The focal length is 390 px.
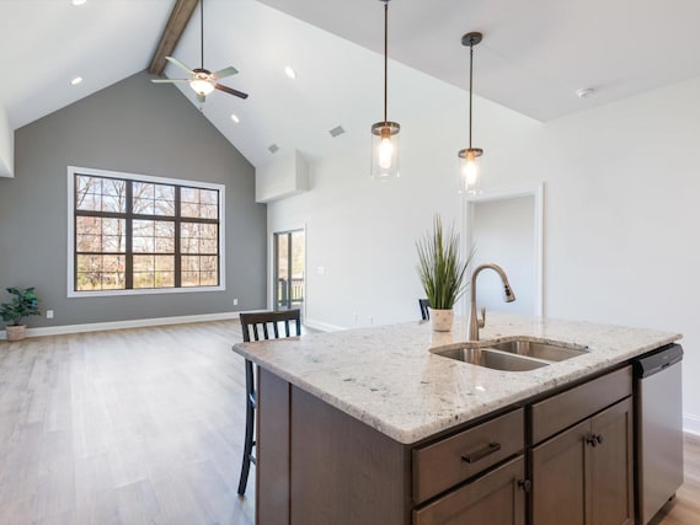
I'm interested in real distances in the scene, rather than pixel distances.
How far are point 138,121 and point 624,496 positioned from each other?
8.39m

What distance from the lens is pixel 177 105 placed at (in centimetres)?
762

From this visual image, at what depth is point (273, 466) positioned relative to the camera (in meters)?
1.49

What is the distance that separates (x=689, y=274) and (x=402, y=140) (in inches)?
136

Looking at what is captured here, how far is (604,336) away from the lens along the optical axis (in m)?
2.02

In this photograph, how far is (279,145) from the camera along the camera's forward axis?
287 inches

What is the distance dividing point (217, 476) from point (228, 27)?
18.5ft

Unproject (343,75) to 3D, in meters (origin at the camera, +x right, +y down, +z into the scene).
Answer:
(-0.08, -2.40, 4.96)

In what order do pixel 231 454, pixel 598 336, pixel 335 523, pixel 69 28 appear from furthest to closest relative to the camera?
pixel 69 28
pixel 231 454
pixel 598 336
pixel 335 523

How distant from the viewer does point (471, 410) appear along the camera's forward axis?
103cm

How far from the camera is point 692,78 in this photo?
2.92 m

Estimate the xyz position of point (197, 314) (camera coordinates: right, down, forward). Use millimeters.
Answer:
(-3152, 1067, 7907)

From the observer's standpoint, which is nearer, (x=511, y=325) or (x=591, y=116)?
(x=511, y=325)

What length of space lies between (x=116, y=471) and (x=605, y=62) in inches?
162

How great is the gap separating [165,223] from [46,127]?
7.91 ft

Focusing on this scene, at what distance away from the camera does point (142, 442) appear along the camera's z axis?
2.71 m

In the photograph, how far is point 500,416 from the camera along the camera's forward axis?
116 centimetres

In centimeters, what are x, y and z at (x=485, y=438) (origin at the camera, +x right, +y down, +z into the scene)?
(38, 50, 111)

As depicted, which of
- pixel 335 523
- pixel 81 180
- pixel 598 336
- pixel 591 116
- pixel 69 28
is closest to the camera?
pixel 335 523

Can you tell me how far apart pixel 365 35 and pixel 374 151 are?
697 mm

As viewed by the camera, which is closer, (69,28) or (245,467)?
(245,467)

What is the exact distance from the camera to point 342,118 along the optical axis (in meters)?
5.70

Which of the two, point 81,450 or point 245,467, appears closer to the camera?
point 245,467
